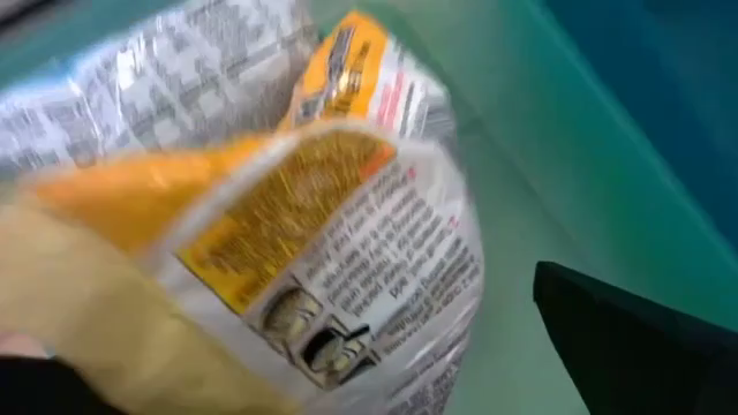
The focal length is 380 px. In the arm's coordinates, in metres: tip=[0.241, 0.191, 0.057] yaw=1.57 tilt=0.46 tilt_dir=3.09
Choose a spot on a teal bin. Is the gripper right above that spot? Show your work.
Teal bin: at (585, 205)
Where the gripper would land: (390, 267)
Gap right in the picture ≈ 0.096 m
Gap up in the picture ≈ 0.030 m
Picture right, in the arm's axes = (cos(yaw), sin(yaw)) = (cos(1.57), sin(1.57)) = (0.001, 1.000)
Picture up, in the arm's axes = (-sin(yaw), cos(yaw)) = (-1.000, 0.001)
Move = gap right * picture right + gap up * picture up = 0.096 * (0.001, 1.000) + 0.030 * (-1.000, 0.001) = (-0.030, 0.096) m
Target = tip + move = (0.241, 0.191) + (-0.030, 0.096) = (0.211, 0.287) m
Distance to move = sqrt((-0.030)^2 + 0.096^2) = 0.101 m
Lined up (within 0.02 m)? 0.101 >= 0.02, so no
